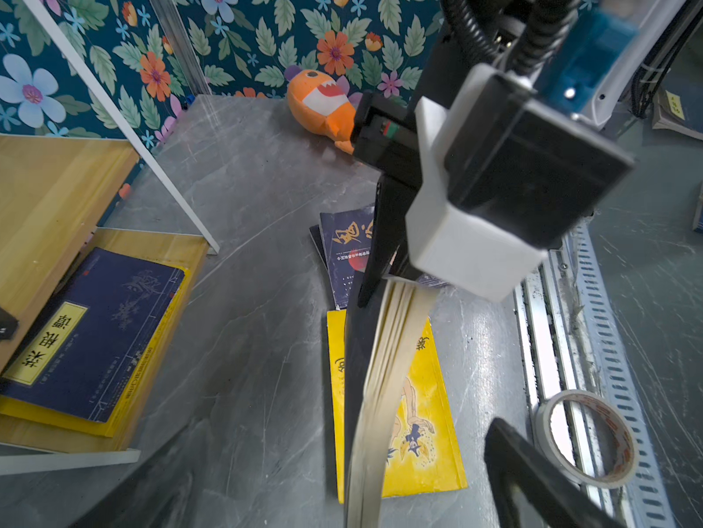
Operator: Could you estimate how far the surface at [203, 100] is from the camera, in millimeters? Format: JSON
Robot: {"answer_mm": 732}
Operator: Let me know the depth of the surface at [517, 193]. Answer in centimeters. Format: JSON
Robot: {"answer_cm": 6.7}
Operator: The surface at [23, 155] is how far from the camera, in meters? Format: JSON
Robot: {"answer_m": 0.318}
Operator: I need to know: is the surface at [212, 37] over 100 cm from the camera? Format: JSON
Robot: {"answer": false}
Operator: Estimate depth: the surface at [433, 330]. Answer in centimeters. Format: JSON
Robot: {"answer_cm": 42.2}
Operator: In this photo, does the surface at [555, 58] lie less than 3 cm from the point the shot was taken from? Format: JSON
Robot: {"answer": false}
